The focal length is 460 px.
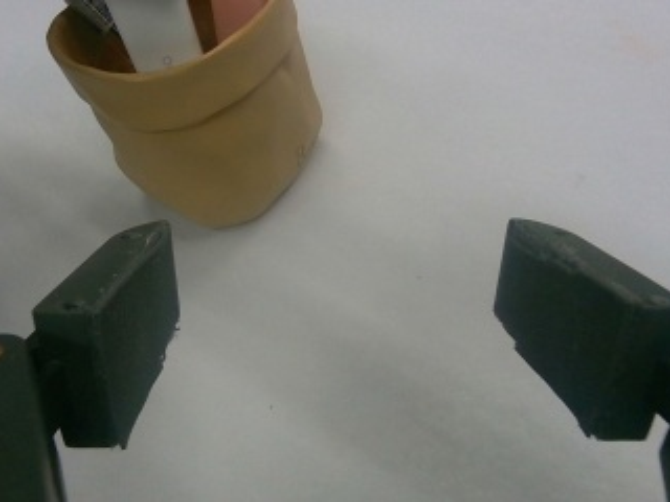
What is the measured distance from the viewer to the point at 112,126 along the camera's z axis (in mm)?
142

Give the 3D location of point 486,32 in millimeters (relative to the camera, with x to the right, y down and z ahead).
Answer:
(80, -116, 245)

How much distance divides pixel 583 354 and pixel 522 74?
0.186 meters

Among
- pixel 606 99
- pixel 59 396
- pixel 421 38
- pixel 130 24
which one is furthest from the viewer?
pixel 421 38

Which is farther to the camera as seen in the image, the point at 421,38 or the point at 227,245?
the point at 421,38

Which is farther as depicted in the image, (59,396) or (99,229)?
(99,229)

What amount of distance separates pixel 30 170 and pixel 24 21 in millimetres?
138

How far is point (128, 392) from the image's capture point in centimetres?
7.5

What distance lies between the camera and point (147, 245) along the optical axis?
0.283ft

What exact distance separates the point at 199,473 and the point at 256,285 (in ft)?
0.217

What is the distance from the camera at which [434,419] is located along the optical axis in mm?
143

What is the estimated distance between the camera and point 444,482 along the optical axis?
13.4 cm

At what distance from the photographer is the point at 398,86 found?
226mm

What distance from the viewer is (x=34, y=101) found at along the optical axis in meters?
0.234

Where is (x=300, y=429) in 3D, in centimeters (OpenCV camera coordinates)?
(-1.1, 5.6, 14.2)

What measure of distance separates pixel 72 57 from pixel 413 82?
0.152 metres

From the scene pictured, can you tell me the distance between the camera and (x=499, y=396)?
14.6 cm
